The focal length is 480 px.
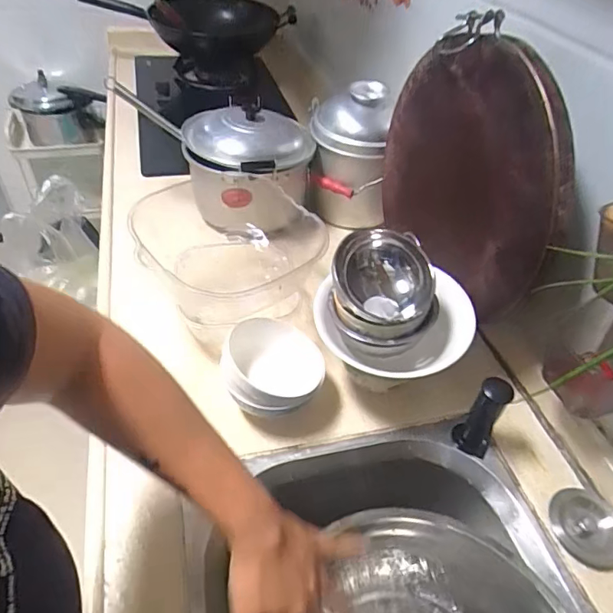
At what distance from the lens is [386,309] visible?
0.61 m

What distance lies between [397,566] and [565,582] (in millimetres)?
184

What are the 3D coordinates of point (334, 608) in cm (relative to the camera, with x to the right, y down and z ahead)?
(2.9, 31.7, 50.7)

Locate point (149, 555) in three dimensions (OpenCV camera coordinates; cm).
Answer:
(-16.0, 25.5, 49.5)

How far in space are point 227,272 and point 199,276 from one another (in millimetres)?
52

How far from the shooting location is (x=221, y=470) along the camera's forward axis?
0.39 meters

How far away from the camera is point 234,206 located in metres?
0.88

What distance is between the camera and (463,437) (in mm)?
636

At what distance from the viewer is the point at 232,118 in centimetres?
91.5

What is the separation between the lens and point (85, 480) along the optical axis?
1.633 ft

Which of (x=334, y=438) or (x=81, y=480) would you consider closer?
(x=81, y=480)

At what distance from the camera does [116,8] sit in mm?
1729

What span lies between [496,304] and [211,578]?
1.517ft

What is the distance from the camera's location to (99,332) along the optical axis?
0.35 meters

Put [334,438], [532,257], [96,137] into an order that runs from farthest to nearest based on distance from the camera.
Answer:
1. [96,137]
2. [334,438]
3. [532,257]

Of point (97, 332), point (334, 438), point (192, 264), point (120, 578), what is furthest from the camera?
point (192, 264)

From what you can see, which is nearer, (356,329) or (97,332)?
(97,332)

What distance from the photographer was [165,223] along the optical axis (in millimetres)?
879

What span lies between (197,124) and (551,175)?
0.68 metres

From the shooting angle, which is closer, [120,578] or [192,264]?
[120,578]

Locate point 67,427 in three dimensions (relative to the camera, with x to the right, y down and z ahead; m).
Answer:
(-0.241, 0.122, 0.488)

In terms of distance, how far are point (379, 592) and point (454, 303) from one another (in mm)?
351

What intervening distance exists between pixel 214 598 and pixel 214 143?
27.31 inches
